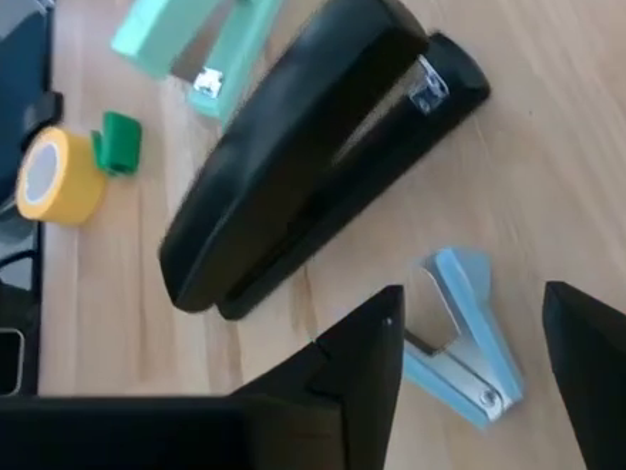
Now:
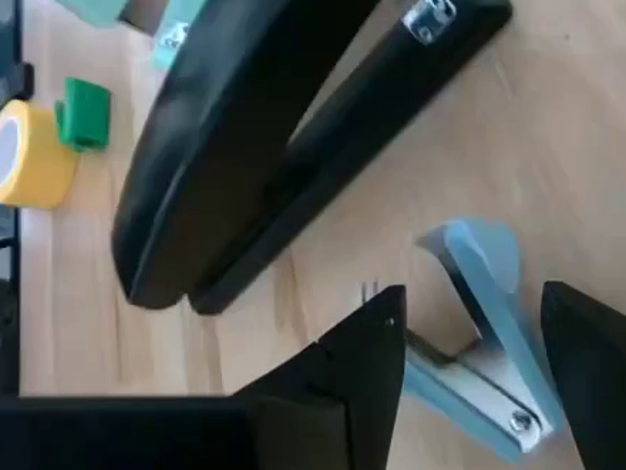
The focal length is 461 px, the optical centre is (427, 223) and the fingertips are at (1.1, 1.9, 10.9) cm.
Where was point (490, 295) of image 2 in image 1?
[468, 303]
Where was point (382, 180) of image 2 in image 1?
[383, 214]
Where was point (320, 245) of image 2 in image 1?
[331, 265]
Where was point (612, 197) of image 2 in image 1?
[558, 234]
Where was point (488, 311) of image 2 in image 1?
[466, 314]
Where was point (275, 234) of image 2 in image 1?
[296, 254]
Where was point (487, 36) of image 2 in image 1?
[470, 108]
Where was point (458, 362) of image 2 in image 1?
[443, 352]
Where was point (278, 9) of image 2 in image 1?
[326, 84]
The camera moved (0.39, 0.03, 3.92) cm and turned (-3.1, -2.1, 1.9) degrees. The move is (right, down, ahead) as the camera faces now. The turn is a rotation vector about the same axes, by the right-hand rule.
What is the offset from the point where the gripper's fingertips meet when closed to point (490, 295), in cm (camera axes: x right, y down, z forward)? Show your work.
Match in image 1: (468, 303)
Lens distortion: small
With the camera's turn undone = (468, 303) rotated by (3.1, 2.1, -1.9) degrees = (487, 276)
Disparity in y = 276 − 295 = -19 px
Pixels from centre = 276 − 223 = 53 px
Depth = (focal length × move down − pixels from centre × move ahead) ÷ disparity = (461 × 0.03 − 53 × 3.92) ÷ (-19) = (13.83 − 207.76) ÷ (-19) = -193.93 ÷ (-19) = 10.2 cm
Right of the camera = (x − centre x) × depth ÷ focal length = (490 − 427) × 10.2 ÷ 461 = 1.4 cm
Down from the camera = (y − centre y) × depth ÷ focal length = (295 − 223) × 10.2 ÷ 461 = 1.6 cm
From the fingertips = (right, down, depth) − fingertips = (1.4, 1.6, 10.2) − (1.1, 1.9, 10.9) = (0.3, -0.3, -0.7) cm
Is that point where the fingertips would close? yes
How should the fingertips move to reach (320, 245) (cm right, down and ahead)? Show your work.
Match in image 1: (331, 265)
Lens distortion: small
With the camera's turn undone = (331, 265) rotated by (3.1, 2.1, -1.9) degrees = (350, 243)
Disparity in x = 350 − 320 = 30 px
Pixels from centre = 350 − 427 = -77 px
Depth = (focal length × move right − pixels from centre × move ahead) ÷ disparity = (461 × 0.39 − (-77) × 3.92) ÷ 30 = (179.79 − (-301.84)) ÷ 30 = 481.63 ÷ 30 = 16.1 cm
Right of the camera = (x − centre x) × depth ÷ focal length = (320 − 427) × 16.1 ÷ 461 = -3.7 cm
Down from the camera = (y − centre y) × depth ÷ focal length = (245 − 223) × 16.1 ÷ 461 = 0.8 cm
From the fingertips = (right, down, depth) − fingertips = (-3.7, 0.8, 16.1) − (1.1, 1.9, 10.9) = (-4.8, -1.1, 5.2) cm
Is that point where the fingertips would close? no
